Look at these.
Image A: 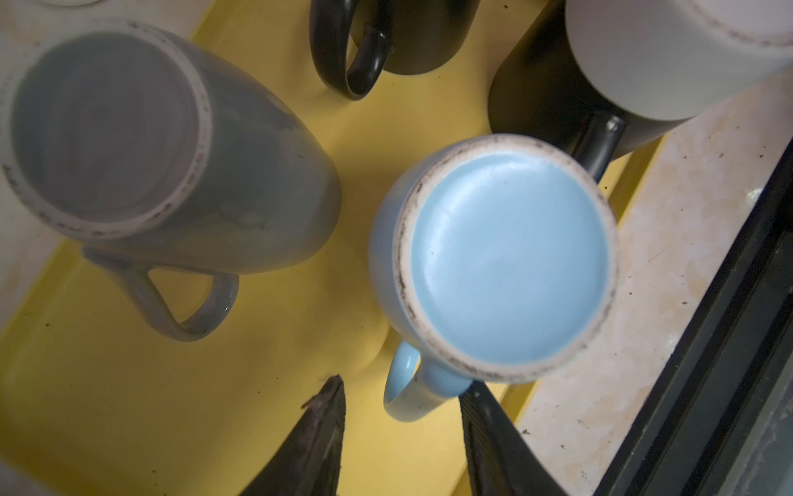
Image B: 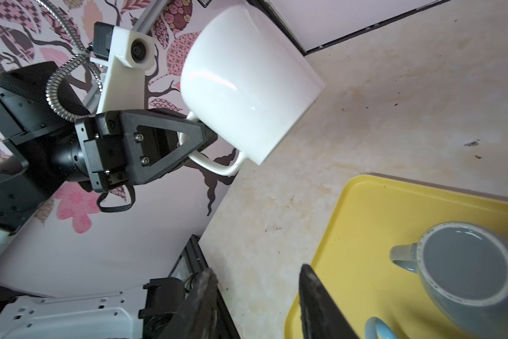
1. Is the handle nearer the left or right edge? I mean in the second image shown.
Right.
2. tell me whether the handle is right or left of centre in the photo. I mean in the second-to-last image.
Left.
